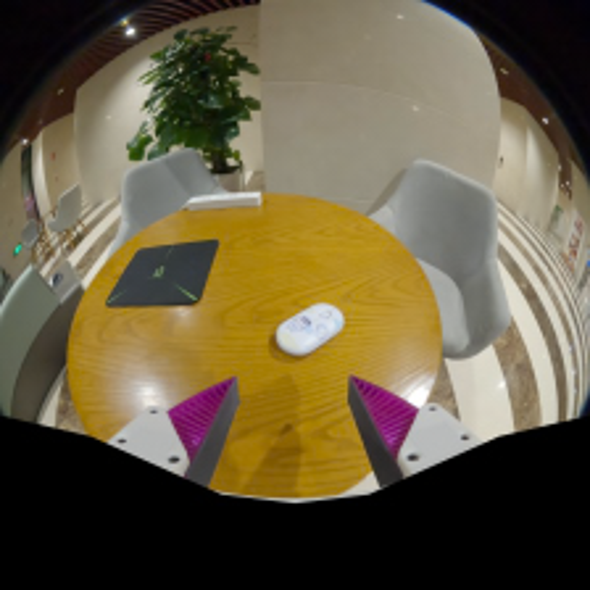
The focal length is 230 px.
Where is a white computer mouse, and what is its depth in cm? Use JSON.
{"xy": [312, 327], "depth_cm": 31.3}
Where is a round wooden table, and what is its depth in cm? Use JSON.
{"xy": [238, 370], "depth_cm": 29.4}
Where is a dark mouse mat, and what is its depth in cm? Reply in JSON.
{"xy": [161, 272], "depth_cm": 43.3}
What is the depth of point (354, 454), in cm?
21.3
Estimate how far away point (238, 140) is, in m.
3.12
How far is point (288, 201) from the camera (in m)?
0.65
